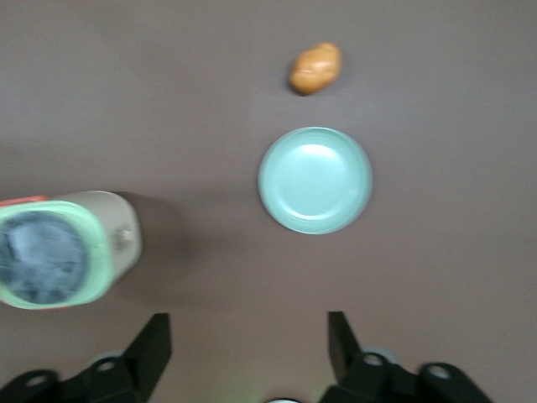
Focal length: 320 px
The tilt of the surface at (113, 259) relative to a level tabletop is 87 degrees.
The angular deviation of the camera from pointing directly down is 10 degrees.
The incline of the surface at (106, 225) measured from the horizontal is 85 degrees.
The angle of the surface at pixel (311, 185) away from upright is 89 degrees.
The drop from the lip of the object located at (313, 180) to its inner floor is 0.015 metres.
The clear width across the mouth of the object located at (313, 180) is 0.187 metres.
